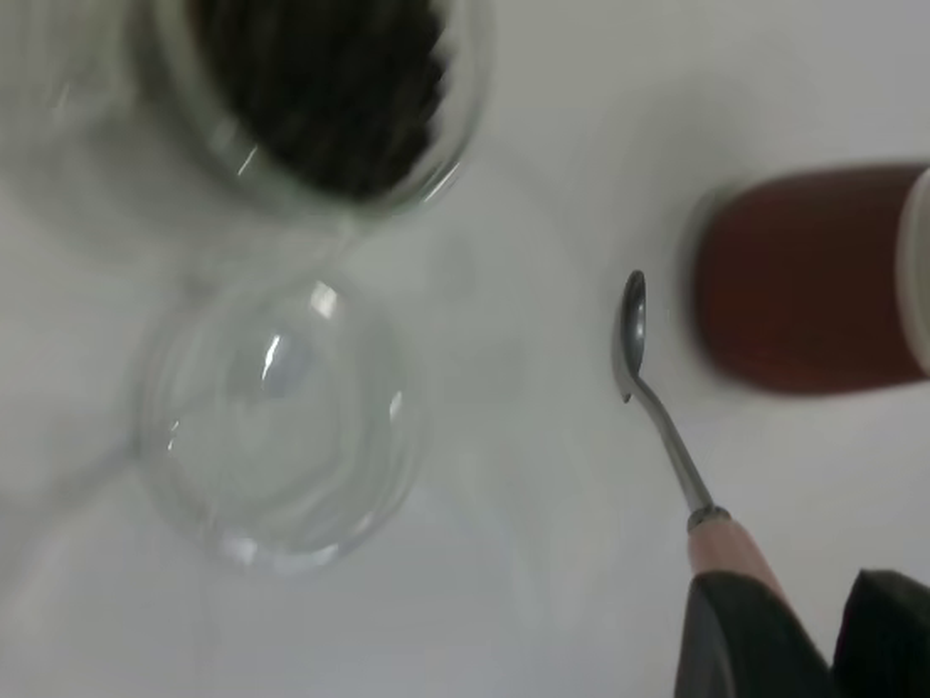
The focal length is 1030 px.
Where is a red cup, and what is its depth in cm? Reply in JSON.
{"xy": [804, 278], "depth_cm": 39.5}
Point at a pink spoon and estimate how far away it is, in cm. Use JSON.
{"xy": [660, 409], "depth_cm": 43.3}
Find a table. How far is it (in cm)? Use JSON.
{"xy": [527, 675], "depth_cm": 38.0}
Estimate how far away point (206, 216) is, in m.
0.299
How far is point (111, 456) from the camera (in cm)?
28.1
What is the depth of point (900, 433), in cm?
56.5
